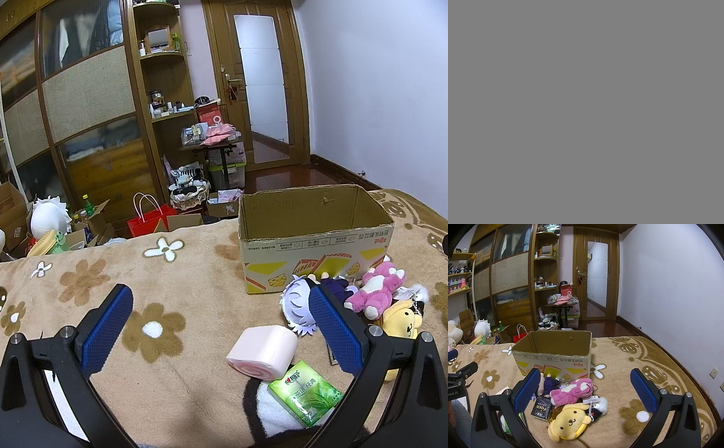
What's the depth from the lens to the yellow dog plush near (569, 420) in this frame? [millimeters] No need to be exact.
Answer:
I'd estimate 165 millimetres.
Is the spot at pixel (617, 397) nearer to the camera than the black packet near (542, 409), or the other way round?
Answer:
The black packet near (542, 409), I think.
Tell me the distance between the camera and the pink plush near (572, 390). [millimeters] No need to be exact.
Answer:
It's 228 millimetres away.
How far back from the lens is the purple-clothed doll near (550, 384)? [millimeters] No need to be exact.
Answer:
Looks like 262 millimetres.
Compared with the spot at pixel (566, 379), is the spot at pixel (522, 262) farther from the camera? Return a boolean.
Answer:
True
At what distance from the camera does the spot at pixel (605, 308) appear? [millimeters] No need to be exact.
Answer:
Somewhere near 2144 millimetres.
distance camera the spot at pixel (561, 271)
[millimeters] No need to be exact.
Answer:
Maybe 1597 millimetres.
